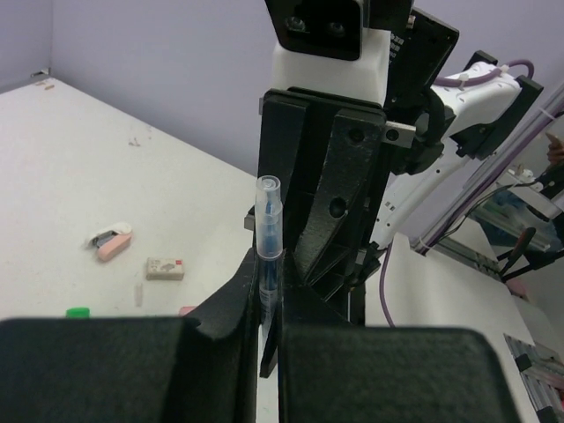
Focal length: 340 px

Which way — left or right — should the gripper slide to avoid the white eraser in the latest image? right
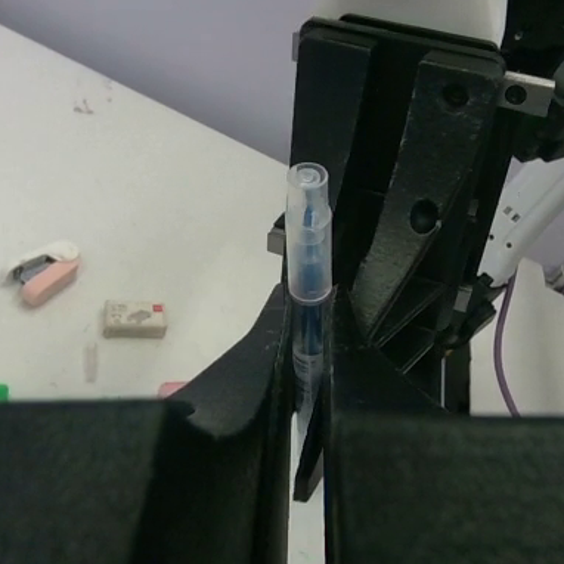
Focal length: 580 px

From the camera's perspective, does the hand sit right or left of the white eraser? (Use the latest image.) right
